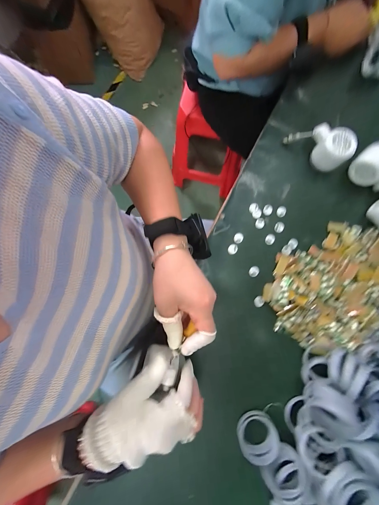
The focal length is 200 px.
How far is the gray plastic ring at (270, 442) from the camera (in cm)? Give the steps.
Opposite edges: (258, 409), (258, 466)
Actual size ≈ 9.2 cm
Apparent size = 466 − 409 = 57 px
Depth = focal length × actual size ÷ apparent size = 200 × 9.2 ÷ 57 = 32.3 cm
